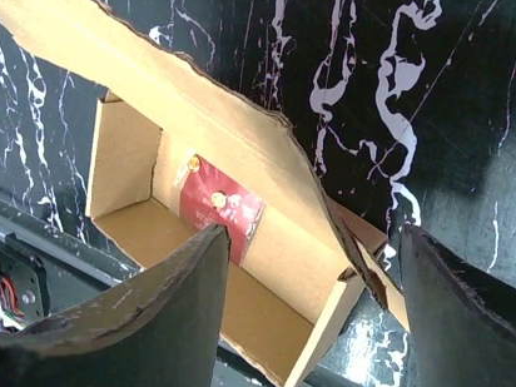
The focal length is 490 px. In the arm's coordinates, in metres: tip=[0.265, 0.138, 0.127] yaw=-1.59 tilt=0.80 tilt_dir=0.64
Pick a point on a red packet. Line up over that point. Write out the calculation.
Red packet: at (212, 198)
Spot straight below the gripper: (442, 159)
Offset right in the picture ≈ -0.156 m
Offset up in the picture ≈ -0.044 m
Picture right, in the arm's axes = (cos(yaw), sin(yaw)) = (cos(-1.59), sin(-1.59)) = (-0.019, -1.000)
Picture up, in the arm's axes = (-sin(yaw), cos(yaw)) = (1.000, -0.019)
Move = offset right * picture right + offset up * picture up = -0.156 * (-0.019, -1.000) + (-0.044) * (1.000, -0.019) = (-0.041, 0.157) m
Target = tip + move = (0.265, 0.138) + (-0.041, 0.157) = (0.224, 0.295) m
Distance to move = sqrt((-0.041)^2 + 0.157^2) = 0.162 m
Lined up before moving (within 0.02 m)? 0.162 >= 0.02, so no
